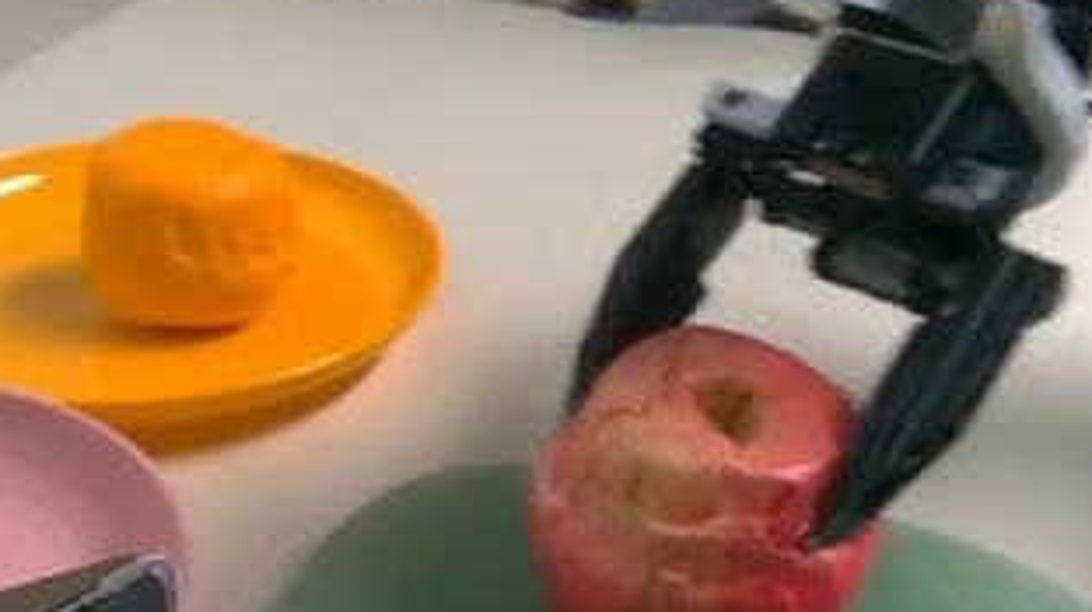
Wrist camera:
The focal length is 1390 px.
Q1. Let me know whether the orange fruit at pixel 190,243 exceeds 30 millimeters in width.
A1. yes

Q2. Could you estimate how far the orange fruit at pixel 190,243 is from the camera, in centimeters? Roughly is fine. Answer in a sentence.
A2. In this image, the depth of the orange fruit at pixel 190,243 is roughly 40 centimeters.

